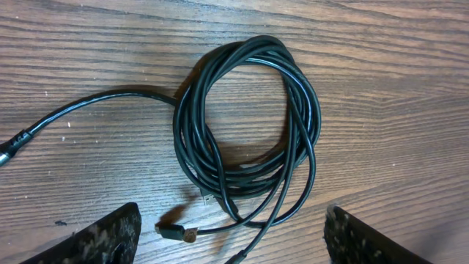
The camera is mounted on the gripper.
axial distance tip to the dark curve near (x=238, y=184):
0.07 metres
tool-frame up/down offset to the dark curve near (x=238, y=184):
down by 0.04 metres
